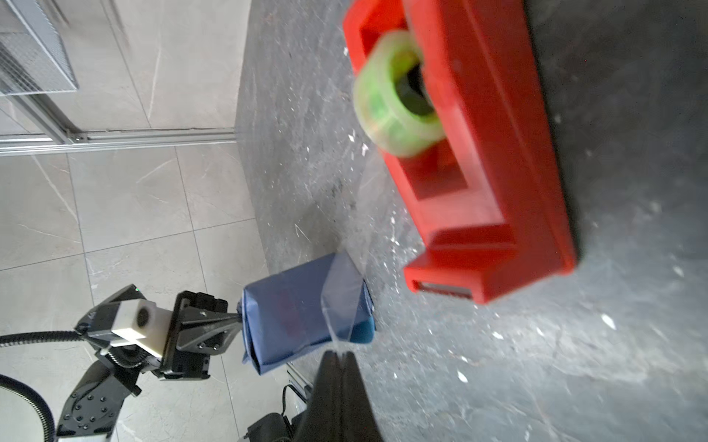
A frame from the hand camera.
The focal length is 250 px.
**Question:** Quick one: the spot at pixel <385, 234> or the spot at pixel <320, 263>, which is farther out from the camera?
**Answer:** The spot at pixel <320, 263>.

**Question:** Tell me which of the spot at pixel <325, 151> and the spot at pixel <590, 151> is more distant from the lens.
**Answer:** The spot at pixel <325, 151>.

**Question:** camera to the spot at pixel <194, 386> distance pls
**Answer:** 69.3 centimetres.

